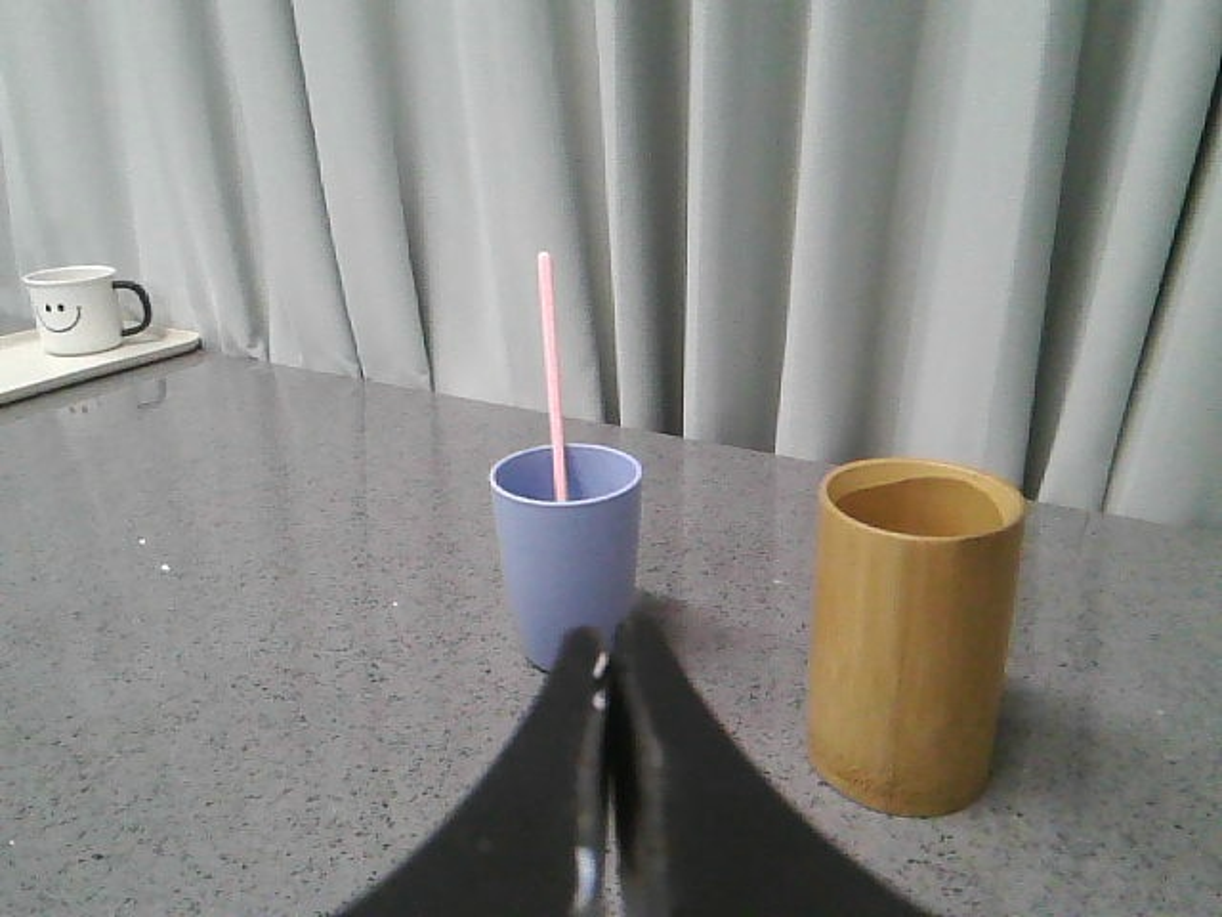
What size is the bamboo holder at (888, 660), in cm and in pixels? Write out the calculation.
Real span ≈ 14.8 cm
Edges: (904, 814), (924, 462)
Apparent span = √((924 − 904)² + (814 − 462)²) = 353 px
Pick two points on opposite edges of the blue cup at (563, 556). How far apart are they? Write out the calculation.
Real span ≈ 6.7 cm
Edges: (503, 560), (636, 552)
Apparent span = √((636 − 503)² + (560 − 552)²) = 133 px
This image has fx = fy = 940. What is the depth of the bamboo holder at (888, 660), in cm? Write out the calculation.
Distance = focal length × real span / apparent span = 940 × 14.8 / 353 = 39.4 cm
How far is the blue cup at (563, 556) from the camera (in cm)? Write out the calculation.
Distance = focal length × real span / apparent span = 940 × 6.7 / 133 = 47.4 cm
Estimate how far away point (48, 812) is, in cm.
40.4
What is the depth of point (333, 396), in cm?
93.8
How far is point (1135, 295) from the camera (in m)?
0.606
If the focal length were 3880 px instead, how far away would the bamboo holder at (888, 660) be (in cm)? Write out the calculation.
Distance = focal length × real span / apparent span = 3880 × 14.8 / 353 = 162.7 cm
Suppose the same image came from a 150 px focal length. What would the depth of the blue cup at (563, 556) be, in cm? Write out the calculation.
Distance = focal length × real span / apparent span = 150 × 6.7 / 133 = 7.6 cm
